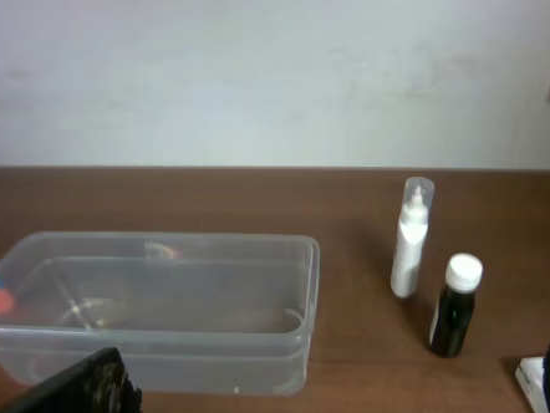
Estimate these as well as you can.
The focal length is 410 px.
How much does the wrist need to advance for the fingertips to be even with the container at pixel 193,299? 13 inches more.
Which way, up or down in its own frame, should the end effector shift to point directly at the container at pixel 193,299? Move the gripper down.
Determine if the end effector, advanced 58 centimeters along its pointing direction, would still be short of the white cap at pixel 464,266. no
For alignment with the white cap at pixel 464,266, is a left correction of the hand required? no
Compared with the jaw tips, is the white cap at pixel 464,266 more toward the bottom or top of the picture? The white cap at pixel 464,266 is closer to the top edge than the jaw tips.
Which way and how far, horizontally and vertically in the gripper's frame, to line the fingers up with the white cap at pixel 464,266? It's 5 inches to the right and 5 inches down in the gripper's frame.
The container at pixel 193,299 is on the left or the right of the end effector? Easy: left.
